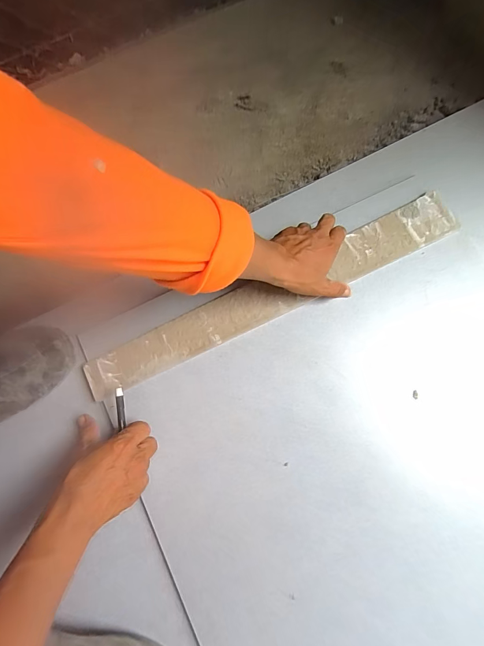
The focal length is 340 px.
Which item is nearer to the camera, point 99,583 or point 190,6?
point 99,583

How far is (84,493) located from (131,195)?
1.016 feet

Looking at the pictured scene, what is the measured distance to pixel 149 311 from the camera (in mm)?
510

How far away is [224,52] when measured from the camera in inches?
26.59

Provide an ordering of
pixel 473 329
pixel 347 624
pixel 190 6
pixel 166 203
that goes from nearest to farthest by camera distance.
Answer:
pixel 166 203, pixel 347 624, pixel 473 329, pixel 190 6

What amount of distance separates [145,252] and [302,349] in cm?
31.3

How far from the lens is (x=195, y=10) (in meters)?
0.738

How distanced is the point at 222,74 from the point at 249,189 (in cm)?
25.9

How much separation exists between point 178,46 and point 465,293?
0.735 metres

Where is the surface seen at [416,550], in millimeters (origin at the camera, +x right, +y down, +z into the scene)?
(222, 291, 434)

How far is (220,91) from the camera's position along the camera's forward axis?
0.658 m

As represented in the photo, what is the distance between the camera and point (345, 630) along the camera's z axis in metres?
0.425

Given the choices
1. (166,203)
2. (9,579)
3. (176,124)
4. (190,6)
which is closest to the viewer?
(166,203)

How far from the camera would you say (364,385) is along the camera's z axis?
18.87 inches

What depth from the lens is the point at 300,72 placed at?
664 millimetres

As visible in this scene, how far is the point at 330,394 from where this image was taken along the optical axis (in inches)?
18.80

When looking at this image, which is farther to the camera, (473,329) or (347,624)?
(473,329)

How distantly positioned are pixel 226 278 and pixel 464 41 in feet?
2.364

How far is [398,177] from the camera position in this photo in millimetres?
559

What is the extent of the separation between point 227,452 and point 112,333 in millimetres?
242

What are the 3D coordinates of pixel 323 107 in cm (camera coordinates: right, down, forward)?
(15.6, -41.1, 64.8)

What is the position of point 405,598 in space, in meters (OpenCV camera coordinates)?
(0.205, 0.345, 0.426)
